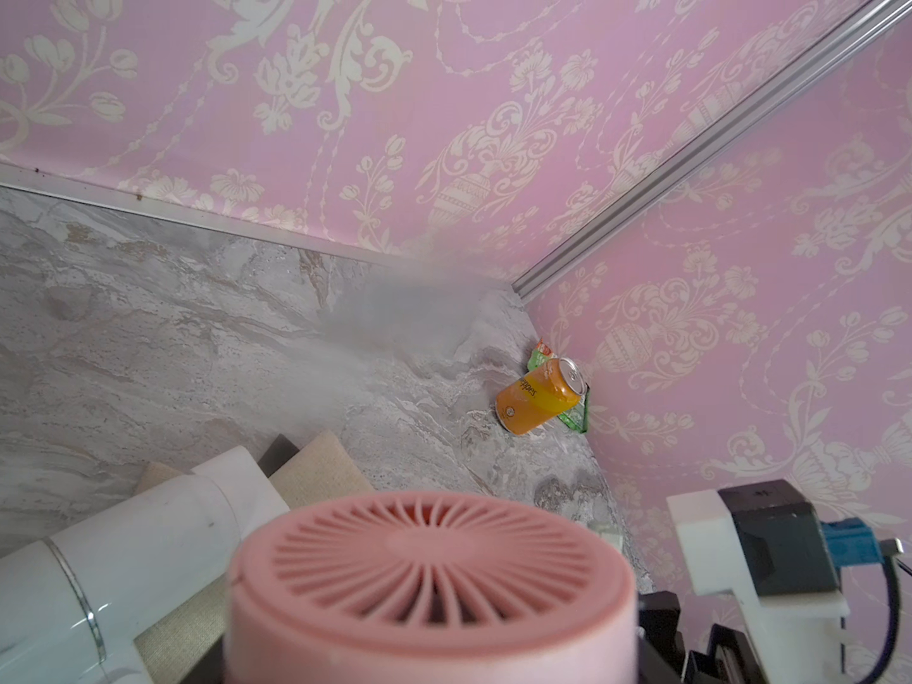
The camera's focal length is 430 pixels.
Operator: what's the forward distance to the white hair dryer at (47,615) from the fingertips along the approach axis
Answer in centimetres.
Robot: The white hair dryer at (47,615): 6.1 centimetres.
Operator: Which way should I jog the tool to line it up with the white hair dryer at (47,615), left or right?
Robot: My answer: left.
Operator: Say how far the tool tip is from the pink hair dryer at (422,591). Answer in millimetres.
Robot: roughly 33 millimetres
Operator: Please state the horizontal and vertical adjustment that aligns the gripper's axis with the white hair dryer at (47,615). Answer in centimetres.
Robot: It's 16.9 centimetres left and 8.7 centimetres down in the gripper's frame.
